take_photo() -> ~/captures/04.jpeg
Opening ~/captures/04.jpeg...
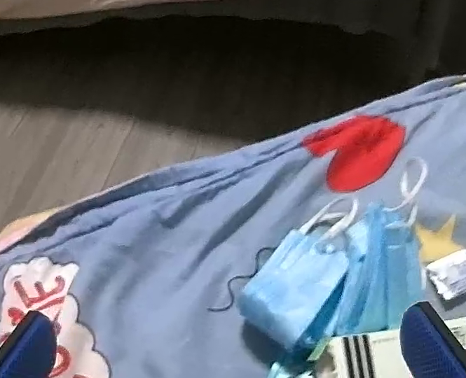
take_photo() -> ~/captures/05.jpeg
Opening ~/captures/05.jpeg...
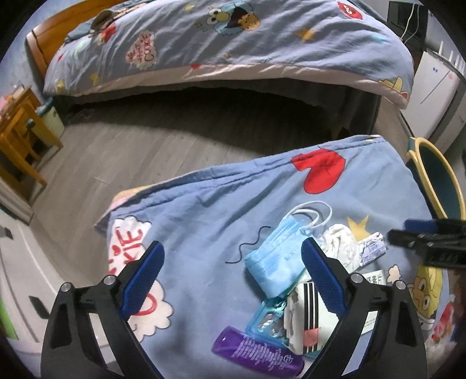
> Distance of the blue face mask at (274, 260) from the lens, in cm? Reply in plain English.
The camera sees the blue face mask at (274, 260) at a depth of 14.4 centimeters.
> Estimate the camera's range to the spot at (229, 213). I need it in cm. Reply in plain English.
The spot at (229, 213) appears at a camera distance of 19.7 centimeters.
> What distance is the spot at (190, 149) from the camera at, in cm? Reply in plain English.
The spot at (190, 149) lies at roughly 56.9 centimeters from the camera.
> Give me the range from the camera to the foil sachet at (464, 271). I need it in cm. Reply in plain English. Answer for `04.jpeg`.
The photo places the foil sachet at (464, 271) at a depth of 26.4 centimeters.
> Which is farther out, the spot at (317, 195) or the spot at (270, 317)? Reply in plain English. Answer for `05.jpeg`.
From the camera's viewpoint, the farther of the spot at (317, 195) and the spot at (270, 317) is the spot at (317, 195).
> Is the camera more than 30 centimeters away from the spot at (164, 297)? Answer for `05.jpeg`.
no
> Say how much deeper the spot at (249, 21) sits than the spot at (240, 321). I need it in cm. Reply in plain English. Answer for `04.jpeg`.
Relative to the spot at (240, 321), the spot at (249, 21) is further back by 60.4 centimeters.
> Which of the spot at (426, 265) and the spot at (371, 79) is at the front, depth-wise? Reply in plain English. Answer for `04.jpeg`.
Of the spot at (426, 265) and the spot at (371, 79), the one in front from the camera's view is the spot at (426, 265).
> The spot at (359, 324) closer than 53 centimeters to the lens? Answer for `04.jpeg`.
yes
